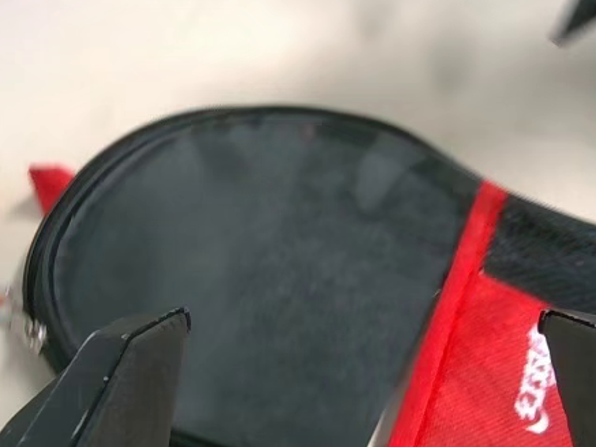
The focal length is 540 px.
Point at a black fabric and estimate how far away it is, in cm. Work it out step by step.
Location: (302, 229)
Edge pixels: (90, 196), (419, 336)
Size in the image = √((419 − 90)² + (336 − 196)²) = 358 px
True size ≈ 13.4 cm
Depth = focal length × true size ÷ size in the image = 540 × 13.4 ÷ 358 = 20.2 cm
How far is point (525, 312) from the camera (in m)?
0.189
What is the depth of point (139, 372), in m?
0.076
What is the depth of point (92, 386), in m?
0.067
